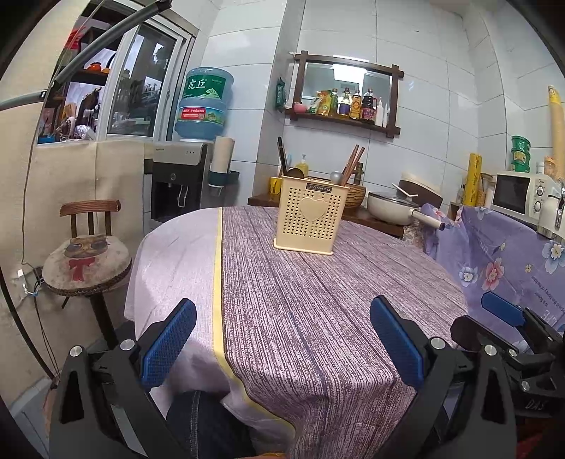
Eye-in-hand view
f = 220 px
1. what is distance of the cream perforated utensil holder at (311, 219) to the camera
(in mm) Roughly is fine. Tell me briefly.
449 millimetres.
2. Is the surface at (421, 276) farther from the camera than the surface at (297, 90), or is it the other way around? Tell me briefly.
I think the surface at (297, 90).
3. Find the depth of the surface at (237, 186). (in mm) Roughly is fine. Tell me briefly.
Roughly 1152 millimetres from the viewpoint.
4. If I'm looking through this camera, how far away is the surface at (248, 147) (mm)? Roughly is fine. Tell me briefly.
Maybe 1077 millimetres.
5. Can you tell how far the surface at (369, 120) is from the camera (mm)? Roughly is fine. Tell me briefly.
Estimated at 1124 millimetres.
